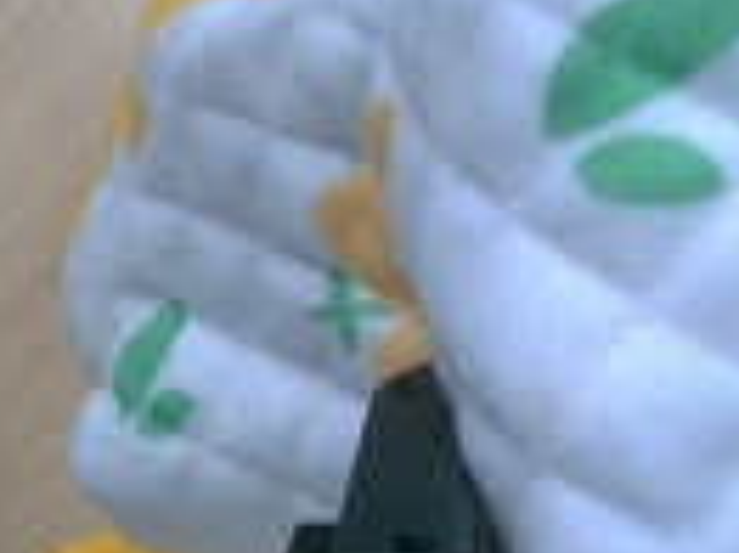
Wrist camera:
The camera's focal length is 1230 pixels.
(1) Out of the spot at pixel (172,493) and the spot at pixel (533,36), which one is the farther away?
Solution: The spot at pixel (172,493)
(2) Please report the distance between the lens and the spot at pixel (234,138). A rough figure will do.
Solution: 0.12 m
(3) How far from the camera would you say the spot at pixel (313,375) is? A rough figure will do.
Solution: 0.13 m
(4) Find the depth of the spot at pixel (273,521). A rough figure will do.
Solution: 0.13 m
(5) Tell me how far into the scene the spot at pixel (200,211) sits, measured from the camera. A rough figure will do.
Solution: 0.13 m
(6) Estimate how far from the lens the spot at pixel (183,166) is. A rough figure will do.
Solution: 0.13 m
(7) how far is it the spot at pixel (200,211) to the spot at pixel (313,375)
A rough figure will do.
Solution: 0.02 m
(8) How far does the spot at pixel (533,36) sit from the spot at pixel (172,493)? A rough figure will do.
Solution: 0.08 m
